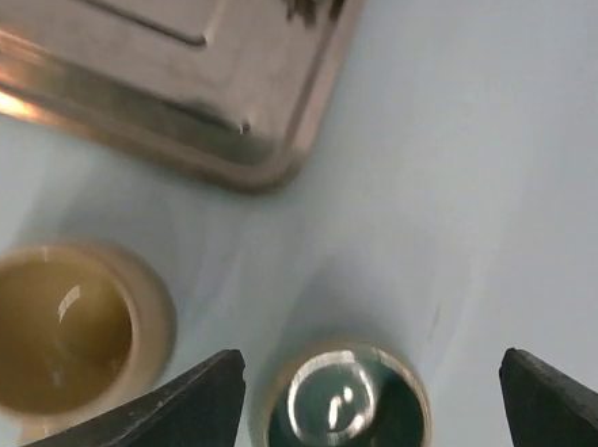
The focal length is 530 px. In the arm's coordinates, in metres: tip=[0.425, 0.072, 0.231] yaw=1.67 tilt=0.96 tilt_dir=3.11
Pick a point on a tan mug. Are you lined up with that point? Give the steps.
Tan mug: pixel (61, 328)
Where the gripper would land if lowered vertically: (330, 349)
Error right in the picture ~ -0.153 m
Error up in the picture ~ 0.012 m
Picture right, in the arm's axes = (cos(yaw), sin(yaw)) = (cos(1.67), sin(1.67)) = (-0.099, 0.995)
Picture up, in the arm's axes = (-sin(yaw), cos(yaw)) = (-0.995, -0.099)
Move = error right * picture right + error up * picture up = -0.153 * (-0.099, 0.995) + 0.012 * (-0.995, -0.099) = (0.003, -0.153) m
Target = tip + move = (0.425, 0.072) + (0.003, -0.153) = (0.428, -0.081) m
Distance to move = sqrt(0.003**2 + (-0.153)**2) = 0.153 m
Lined up (within 0.02 m)? 0.153 >= 0.02, so no
